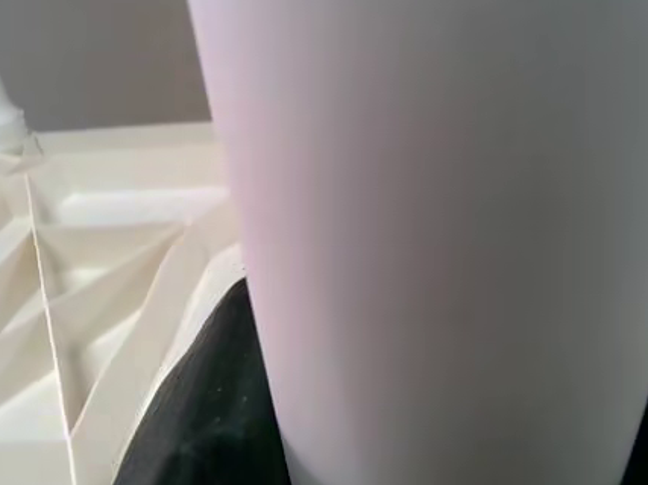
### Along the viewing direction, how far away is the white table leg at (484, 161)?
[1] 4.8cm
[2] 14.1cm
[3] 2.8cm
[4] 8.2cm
1

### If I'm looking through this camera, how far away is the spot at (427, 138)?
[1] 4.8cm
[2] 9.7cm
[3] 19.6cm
1

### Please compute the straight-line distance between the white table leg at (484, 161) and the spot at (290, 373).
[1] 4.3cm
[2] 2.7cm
2

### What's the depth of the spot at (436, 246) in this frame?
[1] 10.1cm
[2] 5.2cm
2

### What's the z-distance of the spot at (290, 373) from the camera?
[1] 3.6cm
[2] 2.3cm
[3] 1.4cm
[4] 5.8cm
4

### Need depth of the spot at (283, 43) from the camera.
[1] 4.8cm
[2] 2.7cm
1

